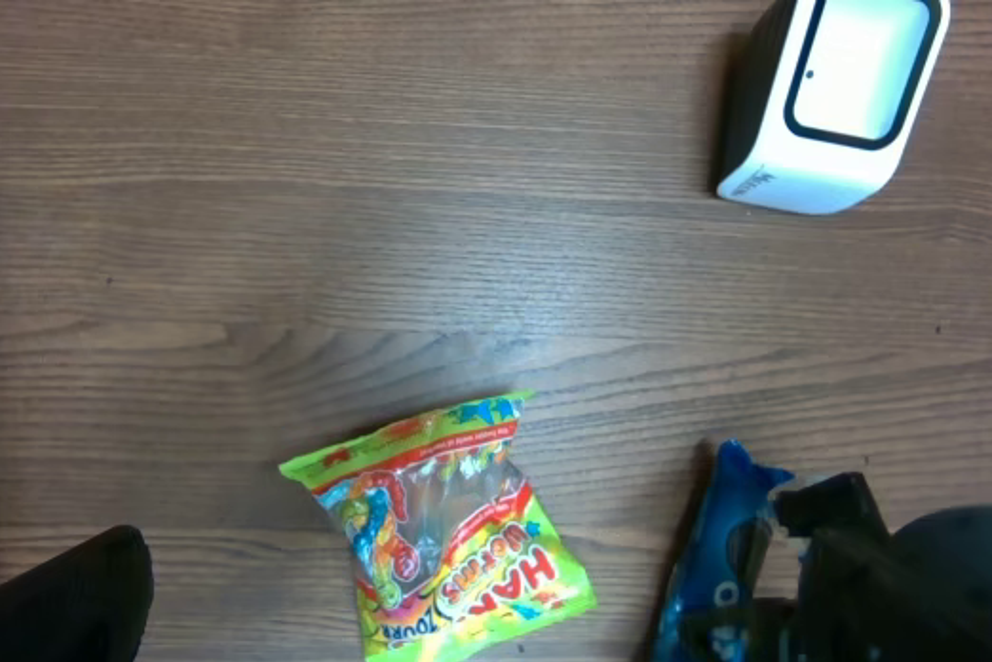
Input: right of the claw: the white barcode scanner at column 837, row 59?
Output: yep
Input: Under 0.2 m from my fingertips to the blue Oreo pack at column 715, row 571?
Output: nope
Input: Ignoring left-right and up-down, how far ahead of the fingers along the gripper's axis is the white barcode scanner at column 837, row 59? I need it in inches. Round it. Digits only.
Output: 12
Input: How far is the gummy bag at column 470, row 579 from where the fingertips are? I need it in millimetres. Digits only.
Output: 272
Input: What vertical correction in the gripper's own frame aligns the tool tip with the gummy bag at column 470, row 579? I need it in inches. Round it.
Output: 8 down
